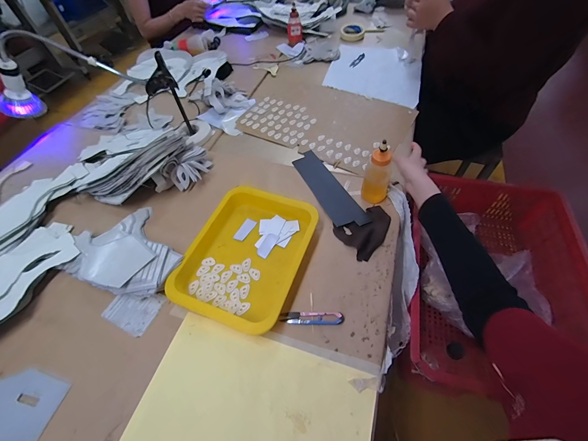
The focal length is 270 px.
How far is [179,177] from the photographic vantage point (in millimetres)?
580

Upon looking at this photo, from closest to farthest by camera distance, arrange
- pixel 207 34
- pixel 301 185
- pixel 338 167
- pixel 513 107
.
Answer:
1. pixel 301 185
2. pixel 338 167
3. pixel 513 107
4. pixel 207 34

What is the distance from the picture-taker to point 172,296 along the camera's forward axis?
0.430m

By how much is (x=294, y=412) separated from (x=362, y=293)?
201 mm

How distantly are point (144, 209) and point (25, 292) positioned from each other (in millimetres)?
232

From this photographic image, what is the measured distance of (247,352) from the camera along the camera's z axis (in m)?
0.407

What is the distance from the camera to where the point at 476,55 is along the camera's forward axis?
0.823 meters

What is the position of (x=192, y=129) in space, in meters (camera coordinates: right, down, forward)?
(-0.283, -0.253, 0.753)

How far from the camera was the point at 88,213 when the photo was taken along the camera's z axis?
1.915 feet

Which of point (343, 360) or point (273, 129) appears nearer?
point (343, 360)

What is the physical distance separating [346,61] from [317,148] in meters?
0.474

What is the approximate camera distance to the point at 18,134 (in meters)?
1.540

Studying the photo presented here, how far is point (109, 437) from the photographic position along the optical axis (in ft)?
1.183

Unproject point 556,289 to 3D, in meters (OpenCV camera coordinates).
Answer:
(0.712, 0.186, 0.730)

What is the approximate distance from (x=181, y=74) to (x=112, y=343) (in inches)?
34.77

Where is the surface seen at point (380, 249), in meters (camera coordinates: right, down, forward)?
(0.161, 0.053, 0.499)

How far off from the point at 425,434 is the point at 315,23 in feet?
5.123

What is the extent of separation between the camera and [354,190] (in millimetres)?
580

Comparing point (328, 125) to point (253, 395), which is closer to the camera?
point (253, 395)

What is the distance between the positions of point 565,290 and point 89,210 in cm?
117.1

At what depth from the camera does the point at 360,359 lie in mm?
398

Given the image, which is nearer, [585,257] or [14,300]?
[14,300]

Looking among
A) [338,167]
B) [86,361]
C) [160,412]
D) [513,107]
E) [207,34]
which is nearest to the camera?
[160,412]
